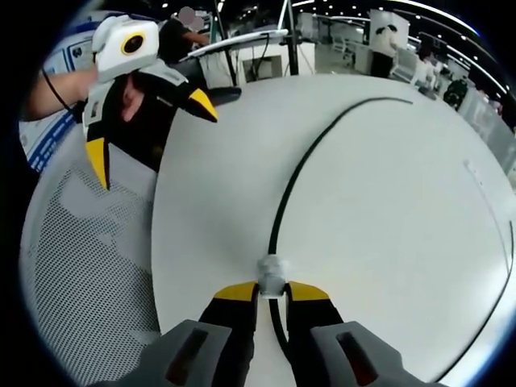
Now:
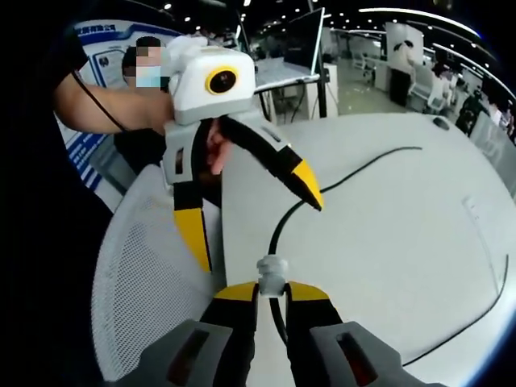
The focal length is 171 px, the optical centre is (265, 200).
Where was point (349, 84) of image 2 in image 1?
[328, 66]
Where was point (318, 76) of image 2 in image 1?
[286, 31]
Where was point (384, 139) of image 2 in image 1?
[364, 95]
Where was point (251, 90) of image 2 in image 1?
moved
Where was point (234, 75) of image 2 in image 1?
moved
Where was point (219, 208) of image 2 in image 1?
[156, 172]
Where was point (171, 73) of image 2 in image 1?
moved
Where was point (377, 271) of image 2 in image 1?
[377, 245]
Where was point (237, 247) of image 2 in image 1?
[166, 216]
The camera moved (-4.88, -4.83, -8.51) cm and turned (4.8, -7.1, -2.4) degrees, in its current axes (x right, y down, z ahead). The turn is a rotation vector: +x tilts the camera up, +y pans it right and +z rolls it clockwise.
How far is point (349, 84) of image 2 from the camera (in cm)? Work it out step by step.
Match in image 1: (328, 66)
Lens distortion: too large to triangulate
Depth ≈ 279.5 cm
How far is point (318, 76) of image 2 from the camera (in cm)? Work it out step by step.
Match in image 1: (286, 31)
Lens distortion: too large to triangulate
Depth ≈ 38.8 cm
